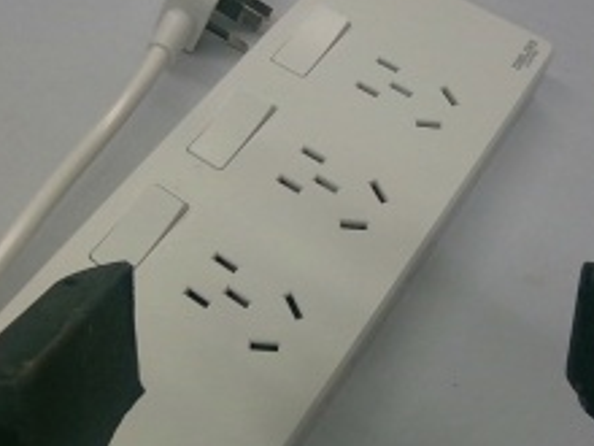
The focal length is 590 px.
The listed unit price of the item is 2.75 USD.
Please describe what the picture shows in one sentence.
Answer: The picture shows a white power strip with three rocker switches and three groups of socket slots lying on a pale grey surface, with dark gripper fingers visible at the left and right edges.
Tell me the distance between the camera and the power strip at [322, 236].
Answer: About 6.7in
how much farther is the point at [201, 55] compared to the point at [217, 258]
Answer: About 2.6in
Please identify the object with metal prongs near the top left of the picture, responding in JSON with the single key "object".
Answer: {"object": "electrical plug"}
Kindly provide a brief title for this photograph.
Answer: White Power Strip Between Gripper Fingers
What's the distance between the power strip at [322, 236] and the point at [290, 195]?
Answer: About 0.6in
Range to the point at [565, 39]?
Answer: About 9.3in
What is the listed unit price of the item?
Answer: The listed unit price of the item is 2.75 USD.
